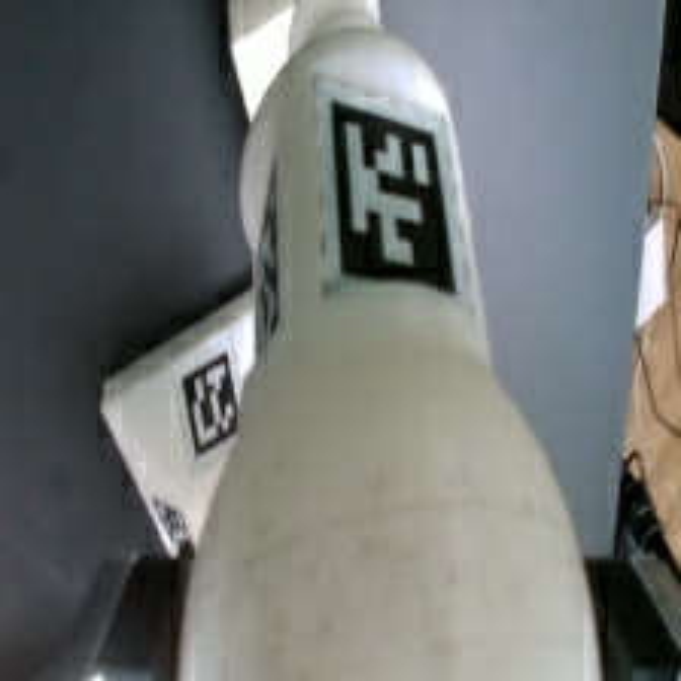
The camera is separated from the surface at (123, 311) by 19.8 centimeters.
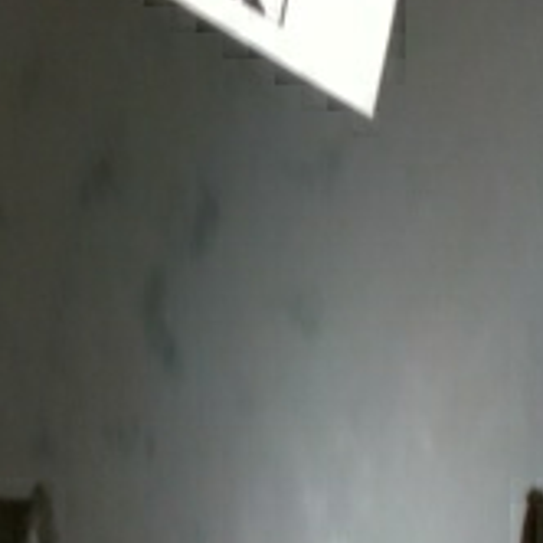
The camera is separated from the surface at (475, 129) by 18.6 centimeters.
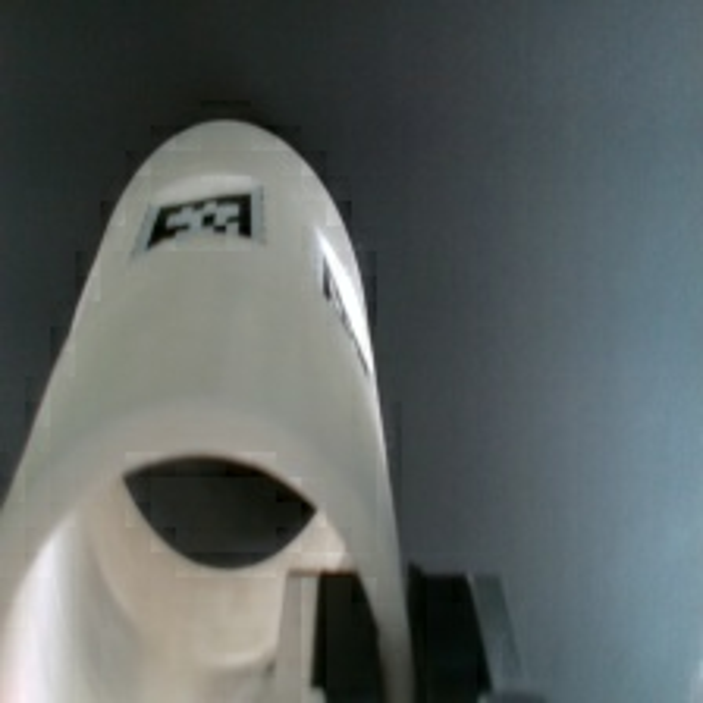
The camera is separated from the surface at (10, 299) by 17.2 centimeters.
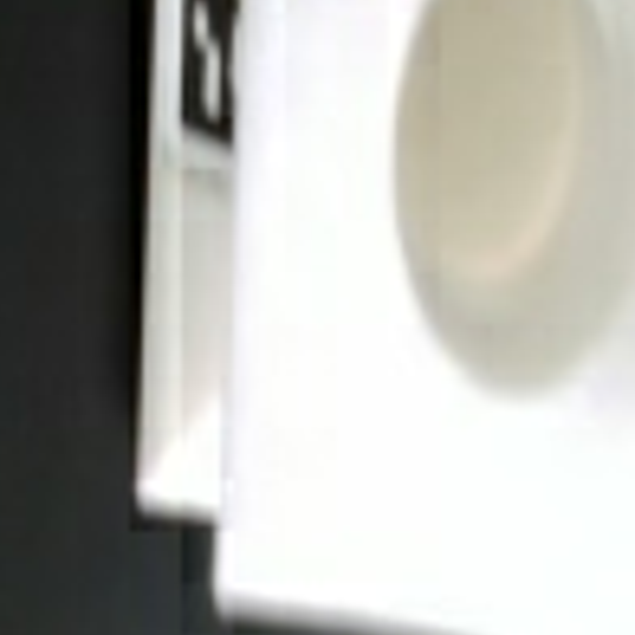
The camera is separated from the surface at (541, 61) by 11.8 centimeters.
